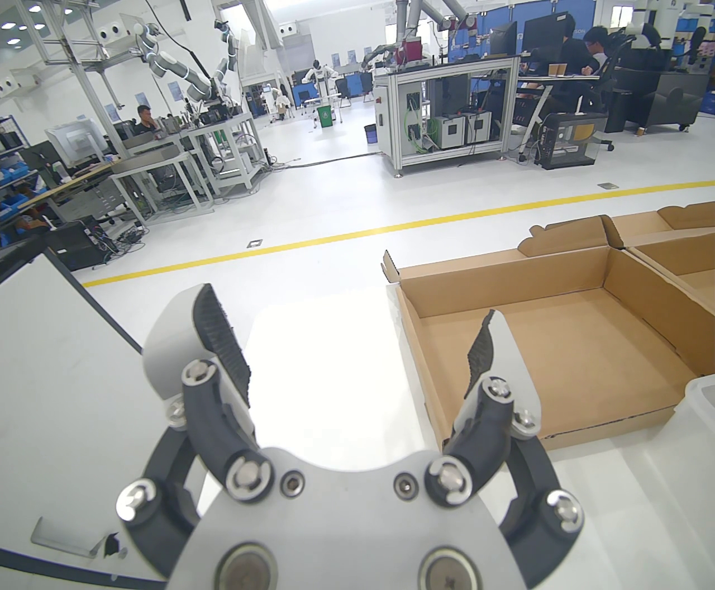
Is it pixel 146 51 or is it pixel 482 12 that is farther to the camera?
pixel 146 51

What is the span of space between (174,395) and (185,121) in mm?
4393

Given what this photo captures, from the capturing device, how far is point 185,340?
85 mm

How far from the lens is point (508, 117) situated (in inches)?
106.34

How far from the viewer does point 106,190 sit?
3086 millimetres

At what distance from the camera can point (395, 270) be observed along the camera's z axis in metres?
0.412

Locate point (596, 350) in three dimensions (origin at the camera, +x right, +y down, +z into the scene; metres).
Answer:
(0.305, 0.063, 0.312)

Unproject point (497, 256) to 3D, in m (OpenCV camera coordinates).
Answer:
(0.339, -0.096, 0.599)

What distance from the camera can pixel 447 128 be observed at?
270.3 cm

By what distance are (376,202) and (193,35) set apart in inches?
157.36

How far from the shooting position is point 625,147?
2.567 metres

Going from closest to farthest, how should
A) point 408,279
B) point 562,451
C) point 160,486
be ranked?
point 160,486, point 562,451, point 408,279

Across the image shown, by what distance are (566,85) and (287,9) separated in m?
4.986

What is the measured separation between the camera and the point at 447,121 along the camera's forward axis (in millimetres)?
2661

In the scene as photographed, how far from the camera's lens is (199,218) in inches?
122.01

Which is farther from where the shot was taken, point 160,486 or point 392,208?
point 392,208

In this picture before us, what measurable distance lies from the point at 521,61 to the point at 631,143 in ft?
5.103

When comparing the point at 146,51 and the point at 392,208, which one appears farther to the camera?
the point at 146,51

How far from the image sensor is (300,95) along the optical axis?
5.738m

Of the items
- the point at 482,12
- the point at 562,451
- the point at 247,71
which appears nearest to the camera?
the point at 562,451

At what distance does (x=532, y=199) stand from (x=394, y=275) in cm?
228.8

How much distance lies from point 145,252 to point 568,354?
3328mm

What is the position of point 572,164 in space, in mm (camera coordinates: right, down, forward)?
(2160, -1298, 2440)
